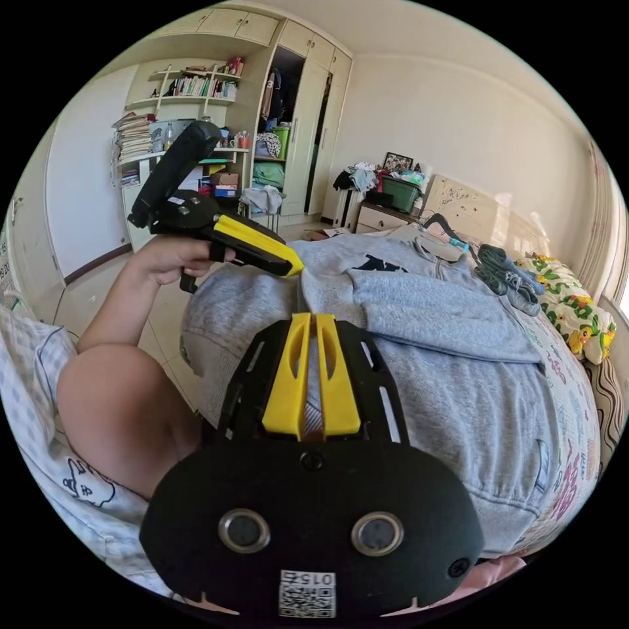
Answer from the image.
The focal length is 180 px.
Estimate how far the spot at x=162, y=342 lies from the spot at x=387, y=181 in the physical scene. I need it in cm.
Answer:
approximately 266.7 centimeters
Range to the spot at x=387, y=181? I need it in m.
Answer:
approximately 1.772 meters
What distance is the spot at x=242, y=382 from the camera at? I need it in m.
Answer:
approximately 0.073 meters
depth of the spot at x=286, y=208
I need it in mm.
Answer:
approximately 2352 millimeters
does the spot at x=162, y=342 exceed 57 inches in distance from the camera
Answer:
no
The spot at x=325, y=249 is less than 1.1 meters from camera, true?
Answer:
yes
